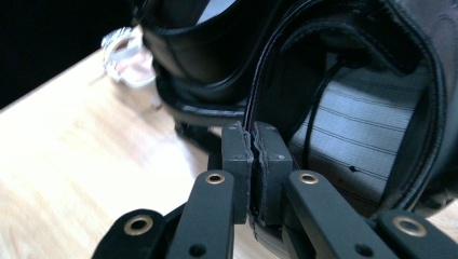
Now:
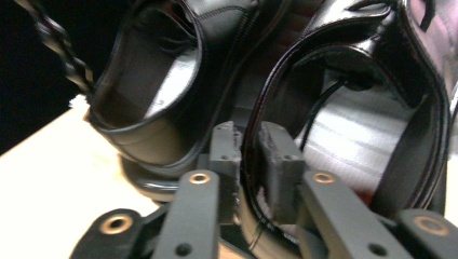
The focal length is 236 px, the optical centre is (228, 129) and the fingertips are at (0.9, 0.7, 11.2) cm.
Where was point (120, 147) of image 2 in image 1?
[172, 53]
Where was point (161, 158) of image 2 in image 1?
[204, 74]
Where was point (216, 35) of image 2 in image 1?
out of view
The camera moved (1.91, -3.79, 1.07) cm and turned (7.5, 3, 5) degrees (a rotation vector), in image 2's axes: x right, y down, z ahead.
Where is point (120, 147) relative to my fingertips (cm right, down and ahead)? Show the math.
In image 1: (172, 53)
Lens distortion: small
Without the rotation = (172, 53) rotated by (-7.5, -3, -5) degrees = (156, 91)
Shift in y = 91 − 147 = -56 px
Pixels from centre = 91 − 129 = -38 px
Depth = (focal length × move down − pixels from centre × move ahead) ÷ shift = (236 × (-3.79) − (-38) × 1.07) ÷ (-56) = (-894.44 − (-40.66)) ÷ (-56) = -853.78 ÷ (-56) = 15.2 cm
Right of the camera = (x − centre x) × depth ÷ focal length = (120 − 228) × 15.2 ÷ 236 = -7.0 cm
Down from the camera = (y − centre y) × depth ÷ focal length = (147 − 129) × 15.2 ÷ 236 = 1.2 cm
From the fingertips = (right, down, depth) − fingertips = (-7.0, 1.2, 15.2) − (0.9, 0.7, 11.2) = (-7.9, 0.5, 4.0) cm
If I closed now, would that point be between the fingertips? no
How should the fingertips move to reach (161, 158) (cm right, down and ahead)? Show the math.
In image 1: (204, 74)
Lens distortion: small
Without the rotation = (204, 74) rotated by (-7.5, -3, -5) degrees = (189, 108)
Shift in y = 108 − 158 = -50 px
Pixels from centre = 108 − 129 = -21 px
Depth = (focal length × move down − pixels from centre × move ahead) ÷ shift = (236 × (-3.79) − (-21) × 1.07) ÷ (-50) = (-894.44 − (-22.47)) ÷ (-50) = -871.97 ÷ (-50) = 17.4 cm
Right of the camera = (x − centre x) × depth ÷ focal length = (161 − 228) × 17.4 ÷ 236 = -4.9 cm
Down from the camera = (y − centre y) × depth ÷ focal length = (158 − 129) × 17.4 ÷ 236 = 2.1 cm
From the fingertips = (right, down, depth) − fingertips = (-4.9, 2.1, 17.4) − (0.9, 0.7, 11.2) = (-5.8, 1.4, 6.2) cm
If I closed now, would that point be between the fingertips? no
